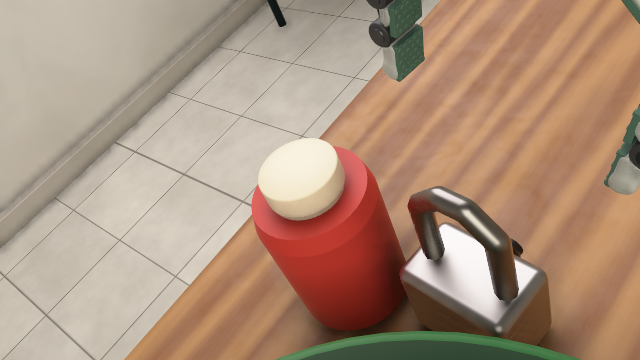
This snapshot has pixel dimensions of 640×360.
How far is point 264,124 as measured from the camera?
2025 mm

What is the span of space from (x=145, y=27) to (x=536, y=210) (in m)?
2.04

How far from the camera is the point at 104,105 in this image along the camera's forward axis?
221.8 centimetres

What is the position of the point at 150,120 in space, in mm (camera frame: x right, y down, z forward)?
(-657, -231, 2276)

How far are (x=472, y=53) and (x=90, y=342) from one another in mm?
1377

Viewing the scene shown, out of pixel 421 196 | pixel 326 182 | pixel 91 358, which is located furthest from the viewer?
pixel 91 358

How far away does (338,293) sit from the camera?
1.454 feet

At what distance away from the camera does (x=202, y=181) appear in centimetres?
192.8

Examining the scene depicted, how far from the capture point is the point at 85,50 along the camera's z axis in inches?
82.77

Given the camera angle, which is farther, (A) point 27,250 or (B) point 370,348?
(A) point 27,250

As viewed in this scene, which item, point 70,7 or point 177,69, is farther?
point 177,69

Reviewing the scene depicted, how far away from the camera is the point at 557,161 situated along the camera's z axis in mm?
539

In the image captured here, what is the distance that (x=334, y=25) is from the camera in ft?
7.56

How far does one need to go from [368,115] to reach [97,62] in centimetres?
175.5

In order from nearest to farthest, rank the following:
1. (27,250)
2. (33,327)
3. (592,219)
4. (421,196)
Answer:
(421,196) < (592,219) < (33,327) < (27,250)

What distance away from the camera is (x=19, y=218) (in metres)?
2.06

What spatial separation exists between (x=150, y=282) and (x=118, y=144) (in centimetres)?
74.2

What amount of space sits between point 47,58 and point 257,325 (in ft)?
5.94

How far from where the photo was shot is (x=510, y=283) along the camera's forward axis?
0.37 meters

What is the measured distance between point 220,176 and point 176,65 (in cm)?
67.9

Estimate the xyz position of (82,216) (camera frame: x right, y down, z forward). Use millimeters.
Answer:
(-813, 125, 2011)

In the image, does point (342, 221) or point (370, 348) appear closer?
point (370, 348)

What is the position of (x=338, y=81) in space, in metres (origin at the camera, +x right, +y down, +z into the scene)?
(0.065, -0.344, 2.053)
